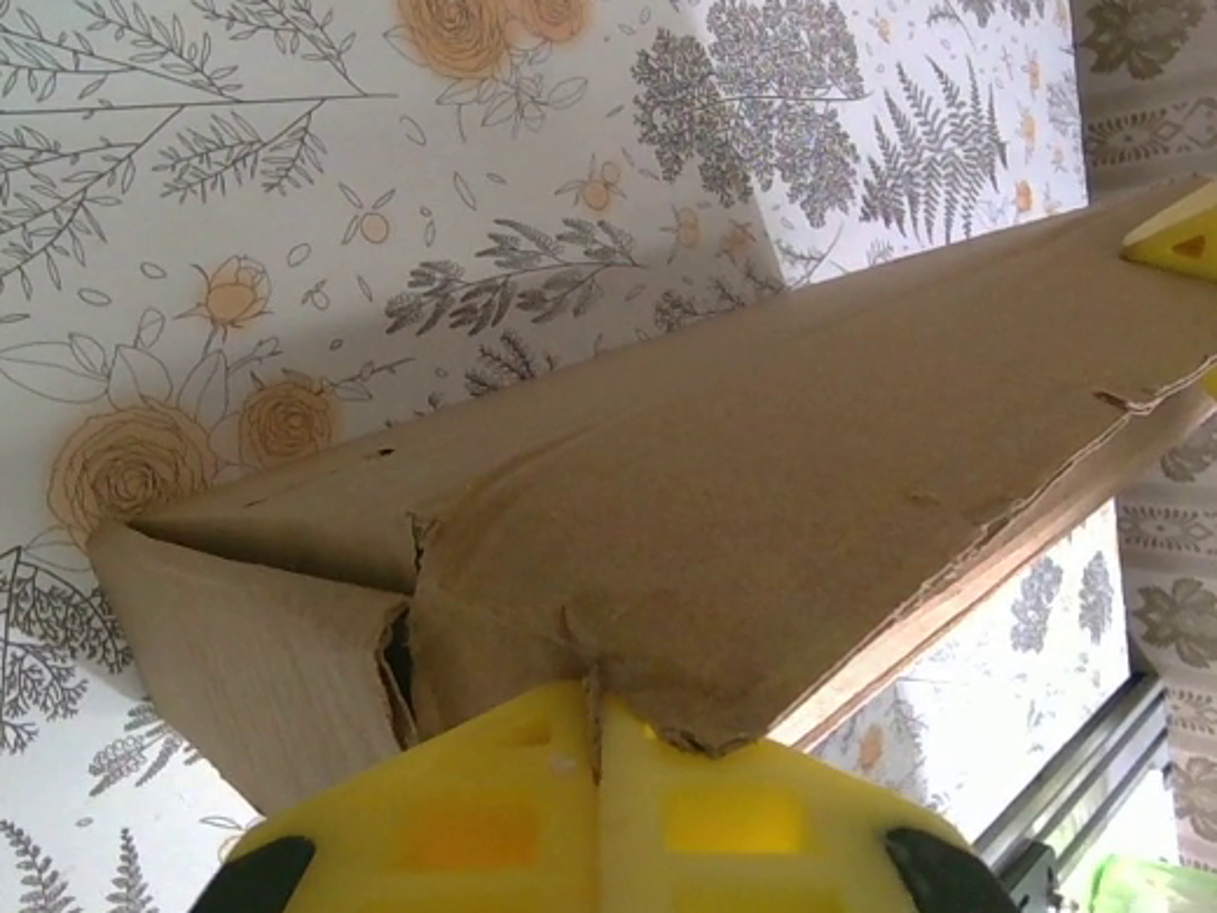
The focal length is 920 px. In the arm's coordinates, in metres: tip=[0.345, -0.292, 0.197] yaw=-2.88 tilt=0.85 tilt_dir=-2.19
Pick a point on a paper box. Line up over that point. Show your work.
Paper box: pixel (729, 518)
Going straight down, the gripper lands at: (451, 678)
Offset right in the picture ≈ 0.021 m
Offset up in the picture ≈ 0.020 m
Picture right, in the arm's axes = (cos(yaw), sin(yaw)) = (cos(-2.88), sin(-2.88)) = (-0.966, -0.259)
Picture up, in the arm's axes = (-sin(yaw), cos(yaw)) = (0.259, -0.966)
Move = offset right × picture right + offset up × picture up = 0.021 × (-0.966, -0.259) + 0.020 × (0.259, -0.966) = (-0.015, -0.025) m
New position = tip + move = (0.345, -0.292) + (-0.015, -0.025) = (0.330, -0.317) m
Length of the move = √((-0.015)² + (-0.025)²) = 0.029 m
Already lined up (within 0.02 m)? 0.029 ≥ 0.02, so no
